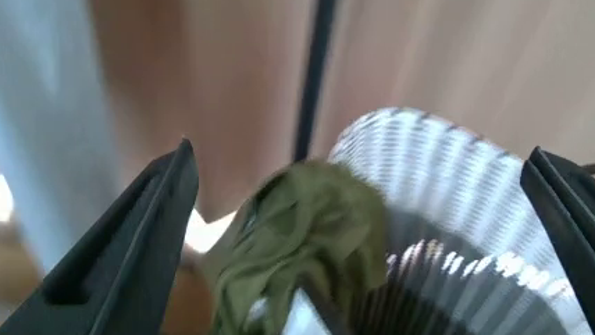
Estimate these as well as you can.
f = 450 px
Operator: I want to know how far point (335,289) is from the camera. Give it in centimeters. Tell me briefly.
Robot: Depth: 38.0 centimeters.
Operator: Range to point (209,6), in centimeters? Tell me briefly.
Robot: It's about 58.2 centimeters away.
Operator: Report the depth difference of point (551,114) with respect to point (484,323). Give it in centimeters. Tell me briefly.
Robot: I'd say 10.0 centimeters.
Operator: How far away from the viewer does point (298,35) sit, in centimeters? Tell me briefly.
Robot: I'd estimate 60.2 centimeters.
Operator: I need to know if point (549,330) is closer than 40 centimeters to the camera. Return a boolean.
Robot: False
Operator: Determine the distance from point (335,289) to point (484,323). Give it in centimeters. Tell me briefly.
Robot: About 35.1 centimeters apart.
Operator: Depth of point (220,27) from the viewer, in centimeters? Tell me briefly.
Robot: Roughly 60.3 centimeters from the viewpoint.
